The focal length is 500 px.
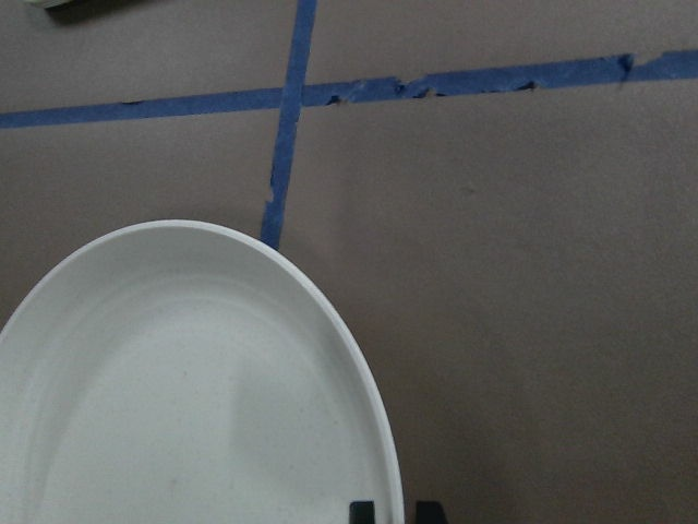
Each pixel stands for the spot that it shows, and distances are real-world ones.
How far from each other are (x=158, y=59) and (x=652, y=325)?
248mm

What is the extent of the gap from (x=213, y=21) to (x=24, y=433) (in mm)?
211

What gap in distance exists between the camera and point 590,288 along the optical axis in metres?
0.159

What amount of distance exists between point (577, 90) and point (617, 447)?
11.5cm

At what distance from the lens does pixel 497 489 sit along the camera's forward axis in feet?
0.517

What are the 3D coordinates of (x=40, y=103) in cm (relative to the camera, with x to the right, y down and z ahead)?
(-17.7, -9.0, 28.8)

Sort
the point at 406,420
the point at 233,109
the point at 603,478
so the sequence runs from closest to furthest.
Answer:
the point at 603,478, the point at 406,420, the point at 233,109

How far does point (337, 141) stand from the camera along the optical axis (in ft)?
0.674

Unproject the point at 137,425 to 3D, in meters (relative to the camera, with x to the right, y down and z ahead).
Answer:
(-0.090, 0.070, 0.214)

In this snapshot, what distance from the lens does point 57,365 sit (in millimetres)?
226

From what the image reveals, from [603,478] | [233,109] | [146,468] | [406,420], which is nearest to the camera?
[603,478]

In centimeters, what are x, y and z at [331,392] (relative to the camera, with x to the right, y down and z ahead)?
(-0.7, 4.7, 17.9)

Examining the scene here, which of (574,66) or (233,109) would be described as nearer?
(574,66)

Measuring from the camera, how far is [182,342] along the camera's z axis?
212 millimetres

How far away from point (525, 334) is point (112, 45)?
10.09 inches

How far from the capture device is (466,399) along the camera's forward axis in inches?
6.56

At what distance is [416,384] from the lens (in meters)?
0.174

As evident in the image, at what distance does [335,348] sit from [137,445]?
0.342 ft

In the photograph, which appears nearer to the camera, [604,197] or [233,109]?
[604,197]

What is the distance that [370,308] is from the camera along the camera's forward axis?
0.186m

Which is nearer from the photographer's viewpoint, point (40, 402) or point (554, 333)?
point (554, 333)

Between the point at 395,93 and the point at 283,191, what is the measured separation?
0.198 ft

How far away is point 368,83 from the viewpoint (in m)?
0.205
